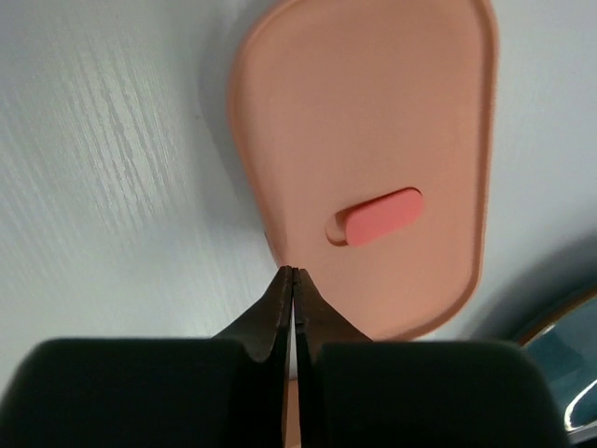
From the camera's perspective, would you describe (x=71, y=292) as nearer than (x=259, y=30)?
No

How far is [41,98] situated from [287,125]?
0.08 m

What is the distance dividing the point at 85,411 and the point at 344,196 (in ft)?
0.43

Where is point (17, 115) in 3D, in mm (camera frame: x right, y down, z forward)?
(-88, -35, 112)

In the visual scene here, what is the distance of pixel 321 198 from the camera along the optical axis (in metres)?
0.15

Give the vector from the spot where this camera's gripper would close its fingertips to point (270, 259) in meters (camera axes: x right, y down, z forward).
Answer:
(-0.012, -0.004, 0.019)

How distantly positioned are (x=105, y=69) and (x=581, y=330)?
34.4 centimetres

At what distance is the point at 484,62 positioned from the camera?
137 millimetres

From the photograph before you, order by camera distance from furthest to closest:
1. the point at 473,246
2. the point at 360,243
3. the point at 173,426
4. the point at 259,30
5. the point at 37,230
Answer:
the point at 473,246 > the point at 360,243 > the point at 37,230 > the point at 259,30 > the point at 173,426

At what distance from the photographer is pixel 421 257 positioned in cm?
18.7

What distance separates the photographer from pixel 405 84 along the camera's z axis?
133 millimetres

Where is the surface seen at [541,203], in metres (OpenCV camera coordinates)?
(0.131, -0.013, 0.195)

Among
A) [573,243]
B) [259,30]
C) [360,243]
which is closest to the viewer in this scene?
[259,30]

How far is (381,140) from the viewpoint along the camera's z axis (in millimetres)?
143

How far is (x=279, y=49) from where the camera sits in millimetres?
116

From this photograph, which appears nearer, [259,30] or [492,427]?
[492,427]

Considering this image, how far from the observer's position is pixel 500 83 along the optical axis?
0.15 metres

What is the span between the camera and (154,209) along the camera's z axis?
0.461ft

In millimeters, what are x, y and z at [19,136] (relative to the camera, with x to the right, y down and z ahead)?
(-90, -29, 115)

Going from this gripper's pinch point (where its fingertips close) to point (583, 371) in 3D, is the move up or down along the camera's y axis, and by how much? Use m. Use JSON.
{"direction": "down", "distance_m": 0.106}

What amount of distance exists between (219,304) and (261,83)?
4.14 inches

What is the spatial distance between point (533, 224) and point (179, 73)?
0.20 meters

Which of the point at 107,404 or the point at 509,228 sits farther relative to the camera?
the point at 509,228

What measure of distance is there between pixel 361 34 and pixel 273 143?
47 millimetres

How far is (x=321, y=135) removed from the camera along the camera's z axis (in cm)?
13.6

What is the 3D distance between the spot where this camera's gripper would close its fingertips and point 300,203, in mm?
29

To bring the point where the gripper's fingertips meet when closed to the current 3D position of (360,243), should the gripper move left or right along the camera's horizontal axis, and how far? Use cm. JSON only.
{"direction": "right", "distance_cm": 2.9}
